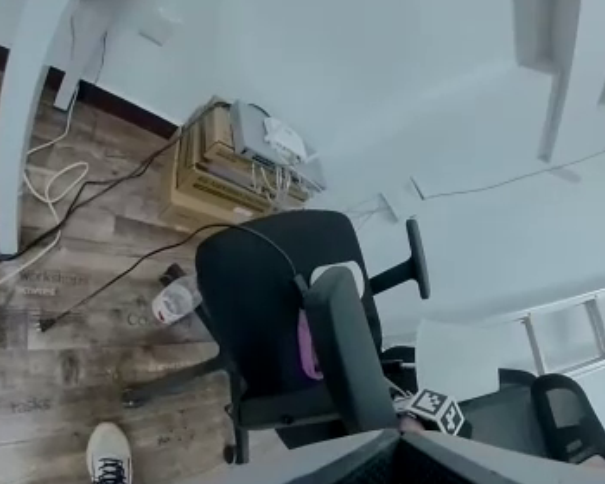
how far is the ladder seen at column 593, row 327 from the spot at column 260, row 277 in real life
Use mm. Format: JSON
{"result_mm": 1555}
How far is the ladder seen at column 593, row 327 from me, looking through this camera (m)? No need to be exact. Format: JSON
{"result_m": 0.73}
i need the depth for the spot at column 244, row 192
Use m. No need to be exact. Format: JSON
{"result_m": 1.00}
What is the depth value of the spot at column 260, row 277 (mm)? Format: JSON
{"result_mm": 451}
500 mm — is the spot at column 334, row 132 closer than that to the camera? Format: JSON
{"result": false}
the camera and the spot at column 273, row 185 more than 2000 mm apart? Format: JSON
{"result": false}
